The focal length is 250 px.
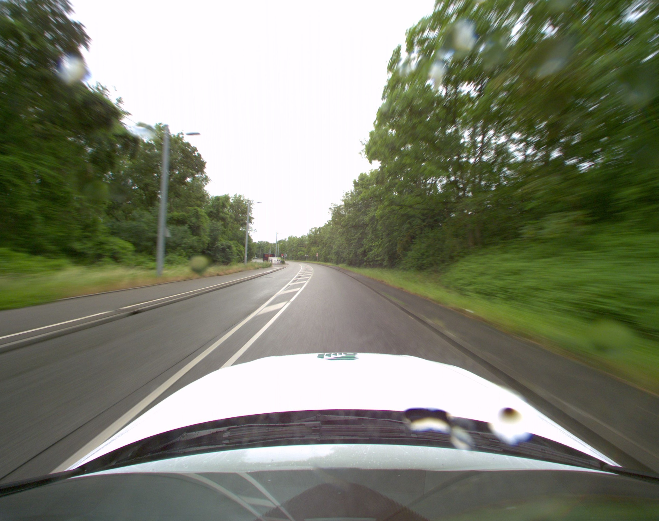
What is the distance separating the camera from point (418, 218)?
22.7 m

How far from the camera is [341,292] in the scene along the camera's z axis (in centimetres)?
1148

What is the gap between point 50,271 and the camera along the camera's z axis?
1049 cm

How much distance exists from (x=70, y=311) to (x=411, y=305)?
9.56m

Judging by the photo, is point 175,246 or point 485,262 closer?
point 485,262

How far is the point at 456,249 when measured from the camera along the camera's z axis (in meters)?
14.9

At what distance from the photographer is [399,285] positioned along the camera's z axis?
41.9ft

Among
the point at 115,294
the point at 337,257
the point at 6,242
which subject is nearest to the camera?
the point at 115,294

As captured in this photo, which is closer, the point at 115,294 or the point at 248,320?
the point at 248,320

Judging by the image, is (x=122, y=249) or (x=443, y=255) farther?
(x=122, y=249)

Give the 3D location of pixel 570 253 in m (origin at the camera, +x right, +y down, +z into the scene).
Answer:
(6.62, -0.15, 6.90)

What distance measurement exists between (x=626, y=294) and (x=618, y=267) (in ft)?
4.85

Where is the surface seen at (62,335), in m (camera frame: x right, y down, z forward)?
(-5.64, 1.57, 5.11)

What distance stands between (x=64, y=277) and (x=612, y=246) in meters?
17.5

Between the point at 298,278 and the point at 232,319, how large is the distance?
46.8 feet

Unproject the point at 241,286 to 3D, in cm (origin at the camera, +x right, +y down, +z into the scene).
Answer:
(-559, 163, 1495)

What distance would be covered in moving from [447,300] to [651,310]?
419 cm

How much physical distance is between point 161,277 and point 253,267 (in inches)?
818

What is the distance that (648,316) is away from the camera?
12.4 ft

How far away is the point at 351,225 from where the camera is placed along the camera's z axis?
36976 millimetres

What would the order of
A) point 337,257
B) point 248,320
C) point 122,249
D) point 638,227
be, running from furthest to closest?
point 337,257 → point 122,249 → point 638,227 → point 248,320

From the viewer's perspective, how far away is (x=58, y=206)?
49.4 feet

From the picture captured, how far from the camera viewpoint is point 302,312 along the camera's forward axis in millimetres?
7286
